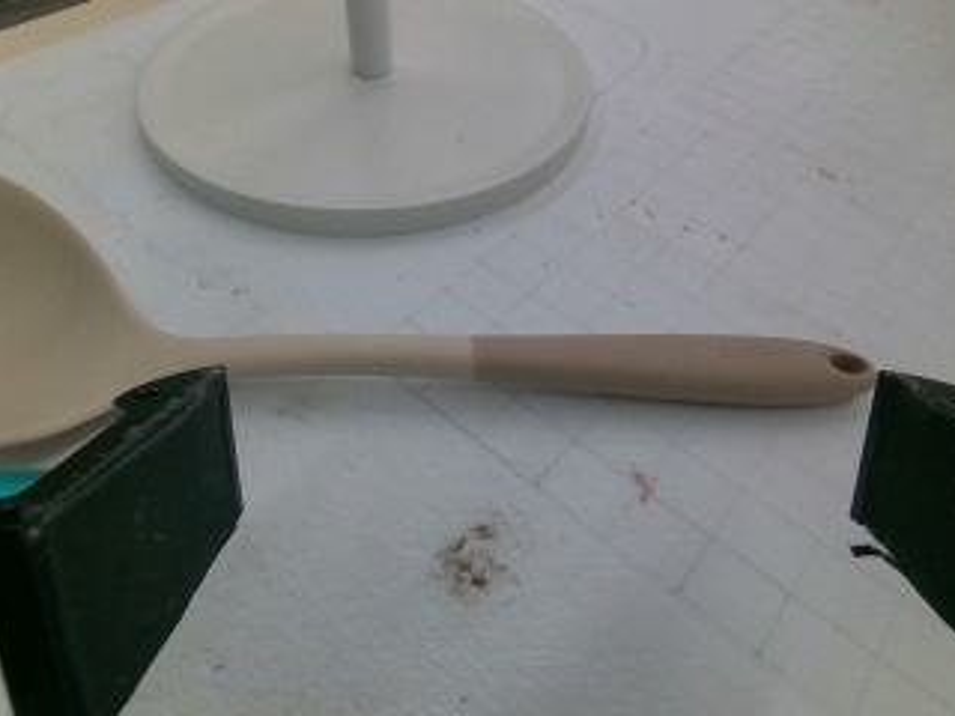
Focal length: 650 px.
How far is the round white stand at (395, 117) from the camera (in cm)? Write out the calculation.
True size ≈ 19.6 cm
Opposite edges: (141, 117), (586, 117)
Apparent size = 586 - 141 = 445 px
Distance = focal length * true size / apparent size = 650 * 19.6 / 445 = 28.6 cm
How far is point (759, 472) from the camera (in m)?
0.199
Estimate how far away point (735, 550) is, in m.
0.184
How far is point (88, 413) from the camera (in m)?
0.192
